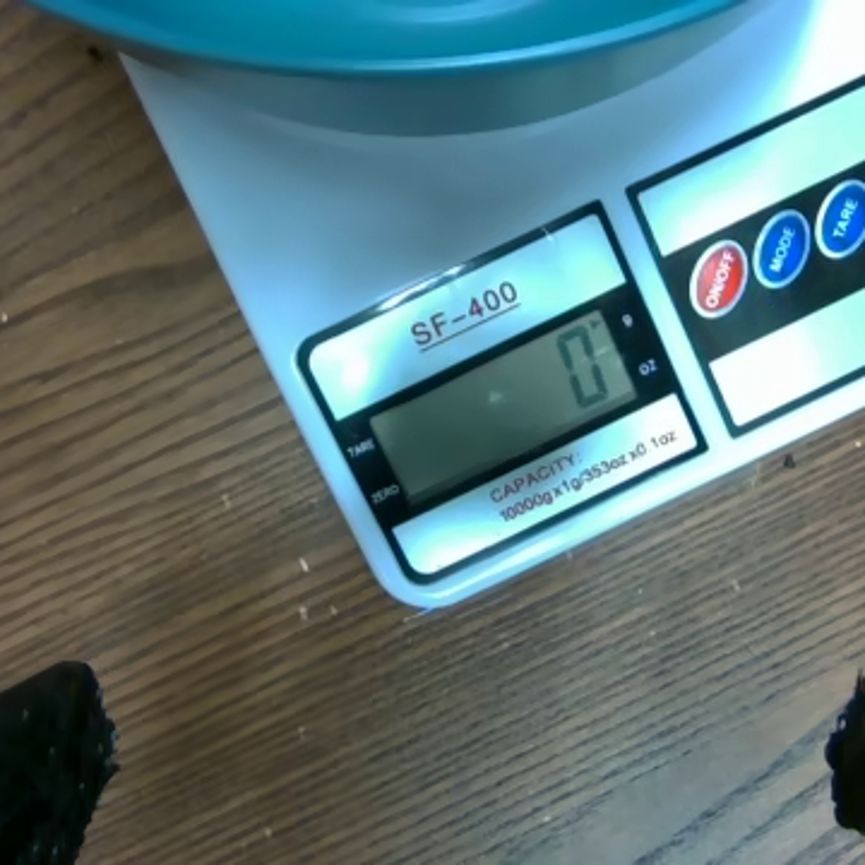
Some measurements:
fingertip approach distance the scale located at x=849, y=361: 3.3 inches
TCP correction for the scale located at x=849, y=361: 3.0 inches right, 0.6 inches up
